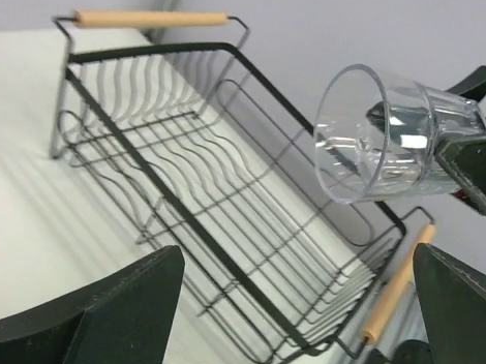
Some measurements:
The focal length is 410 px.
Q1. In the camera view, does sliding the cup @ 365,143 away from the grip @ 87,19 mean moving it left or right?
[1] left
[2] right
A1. 2

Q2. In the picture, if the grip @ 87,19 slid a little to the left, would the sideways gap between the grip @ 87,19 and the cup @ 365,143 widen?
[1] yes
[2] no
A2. 1

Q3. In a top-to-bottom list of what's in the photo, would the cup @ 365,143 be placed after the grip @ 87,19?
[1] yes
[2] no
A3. 1

